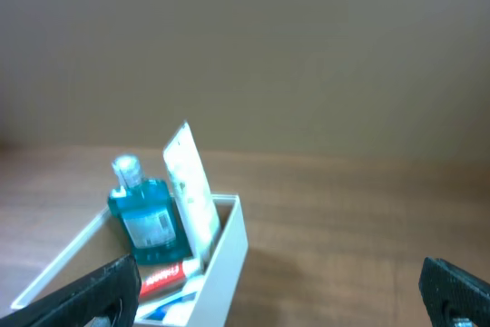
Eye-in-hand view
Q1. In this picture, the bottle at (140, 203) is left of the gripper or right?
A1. Left

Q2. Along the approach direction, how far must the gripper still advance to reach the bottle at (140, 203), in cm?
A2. About 25.5 centimetres

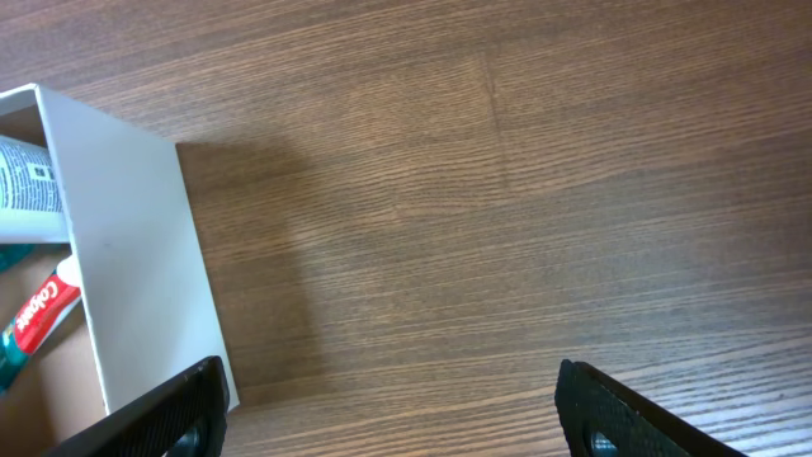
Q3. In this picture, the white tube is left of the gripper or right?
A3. Left

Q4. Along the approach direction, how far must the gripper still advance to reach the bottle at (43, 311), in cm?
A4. About 13.4 centimetres

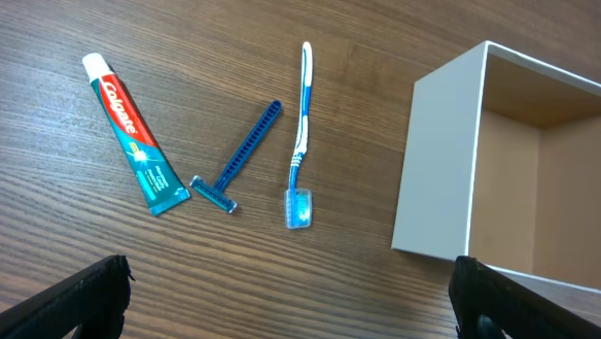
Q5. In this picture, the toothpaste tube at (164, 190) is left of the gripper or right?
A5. Left

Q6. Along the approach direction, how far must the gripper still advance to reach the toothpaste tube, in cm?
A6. About 17.1 centimetres

